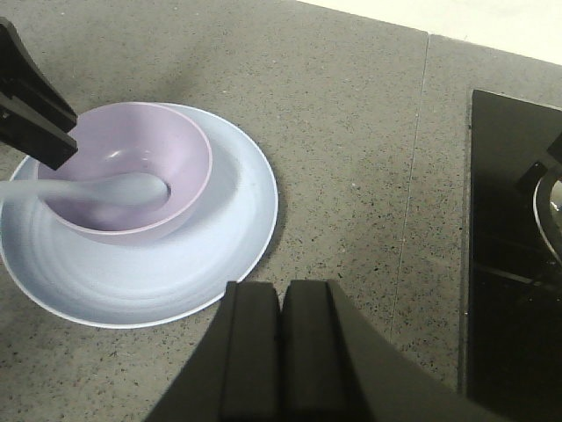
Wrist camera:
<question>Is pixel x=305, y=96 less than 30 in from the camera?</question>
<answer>Yes.</answer>
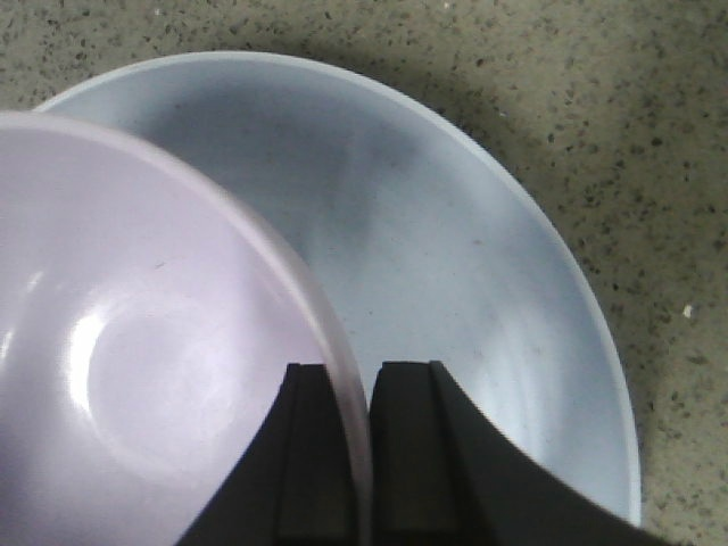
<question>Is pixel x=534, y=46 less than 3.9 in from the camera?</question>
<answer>No.</answer>
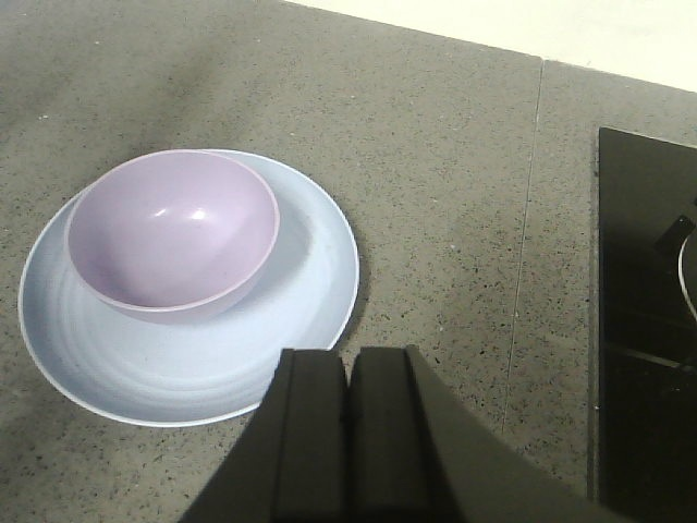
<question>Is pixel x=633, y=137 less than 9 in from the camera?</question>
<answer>No.</answer>
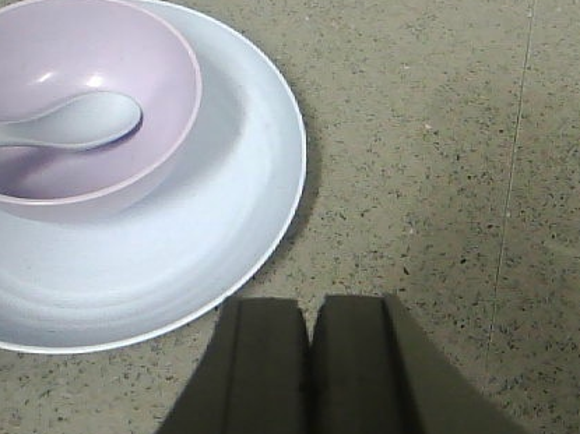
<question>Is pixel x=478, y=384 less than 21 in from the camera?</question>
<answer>Yes.</answer>
